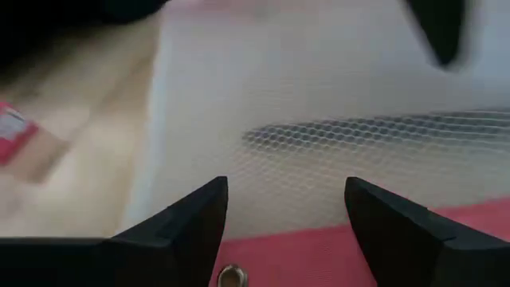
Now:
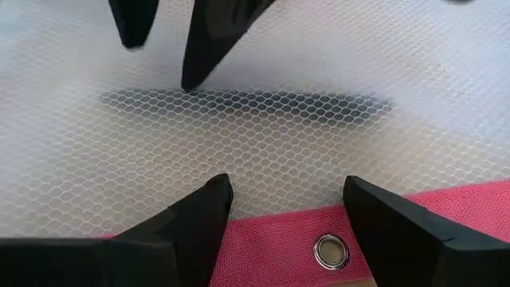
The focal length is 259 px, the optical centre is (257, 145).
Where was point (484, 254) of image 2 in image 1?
on the gripper
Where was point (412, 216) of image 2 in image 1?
on the gripper
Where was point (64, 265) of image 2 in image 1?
on the gripper
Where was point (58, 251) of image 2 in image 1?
on the gripper
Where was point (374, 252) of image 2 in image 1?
on the gripper
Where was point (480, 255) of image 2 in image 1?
on the gripper
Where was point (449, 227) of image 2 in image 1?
on the gripper
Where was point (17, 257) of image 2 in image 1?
on the gripper
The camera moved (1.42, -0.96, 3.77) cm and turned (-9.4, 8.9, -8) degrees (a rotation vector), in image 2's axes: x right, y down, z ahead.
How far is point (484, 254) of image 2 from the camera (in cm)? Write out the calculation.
Same point in image 1: it moves with the camera, so can't triangulate
Estimated depth ≈ 4.5 cm
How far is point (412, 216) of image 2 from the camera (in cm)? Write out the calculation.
Same point in image 1: it moves with the camera, so can't triangulate
Estimated depth ≈ 6.8 cm
